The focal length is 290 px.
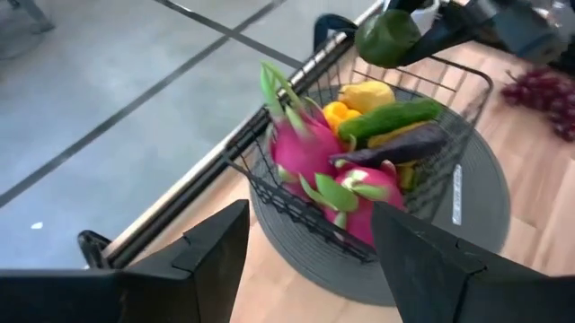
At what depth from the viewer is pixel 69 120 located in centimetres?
169.5

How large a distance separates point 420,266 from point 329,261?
309mm

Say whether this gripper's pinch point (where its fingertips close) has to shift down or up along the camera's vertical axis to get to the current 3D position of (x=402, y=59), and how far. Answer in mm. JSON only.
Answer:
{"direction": "up", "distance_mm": 115}

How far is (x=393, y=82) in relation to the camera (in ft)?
1.731

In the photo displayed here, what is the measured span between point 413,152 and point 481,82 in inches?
11.22

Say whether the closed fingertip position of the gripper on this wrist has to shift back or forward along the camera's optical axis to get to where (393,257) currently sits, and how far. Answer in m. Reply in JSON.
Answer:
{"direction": "back", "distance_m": 0.021}

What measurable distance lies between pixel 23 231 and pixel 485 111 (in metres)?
1.822

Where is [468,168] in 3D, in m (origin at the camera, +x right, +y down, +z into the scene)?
(0.264, 0.006, 0.425)

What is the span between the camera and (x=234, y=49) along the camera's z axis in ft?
6.370

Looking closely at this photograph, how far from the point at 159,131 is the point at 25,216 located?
0.730 m

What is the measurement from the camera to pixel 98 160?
152.7 centimetres

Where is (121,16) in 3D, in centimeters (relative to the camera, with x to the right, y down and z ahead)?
(-131.4, -116.0, 226.0)

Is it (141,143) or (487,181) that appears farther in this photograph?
(141,143)

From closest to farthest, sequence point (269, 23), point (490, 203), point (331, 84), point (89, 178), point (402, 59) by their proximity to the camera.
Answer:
point (402, 59) → point (490, 203) → point (331, 84) → point (89, 178) → point (269, 23)

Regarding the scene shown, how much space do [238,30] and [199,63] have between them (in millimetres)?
401

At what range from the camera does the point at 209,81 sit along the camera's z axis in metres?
1.787

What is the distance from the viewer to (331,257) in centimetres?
36.9

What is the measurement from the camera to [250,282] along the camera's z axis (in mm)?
361

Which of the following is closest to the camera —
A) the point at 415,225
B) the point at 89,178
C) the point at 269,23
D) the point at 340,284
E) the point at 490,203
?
the point at 415,225

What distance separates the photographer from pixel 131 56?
1975 millimetres

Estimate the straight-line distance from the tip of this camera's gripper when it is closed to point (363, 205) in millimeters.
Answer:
174

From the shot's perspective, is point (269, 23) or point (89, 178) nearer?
point (89, 178)

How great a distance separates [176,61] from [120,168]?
83.3 cm

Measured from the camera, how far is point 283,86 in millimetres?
326

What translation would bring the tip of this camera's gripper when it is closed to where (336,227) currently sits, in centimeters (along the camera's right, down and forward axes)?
(3.7, 4.4, 18.0)

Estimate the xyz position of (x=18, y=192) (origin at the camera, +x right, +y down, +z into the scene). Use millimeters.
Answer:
(-1363, 142, 1450)

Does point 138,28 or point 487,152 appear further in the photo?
point 138,28
